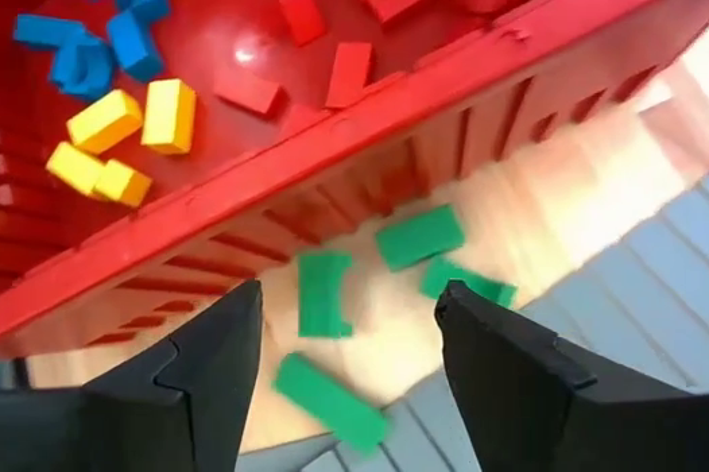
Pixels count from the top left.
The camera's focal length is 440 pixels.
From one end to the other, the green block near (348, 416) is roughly 3.6 inches.
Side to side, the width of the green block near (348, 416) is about 1.2 inches.
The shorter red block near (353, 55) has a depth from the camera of 14.6 inches.
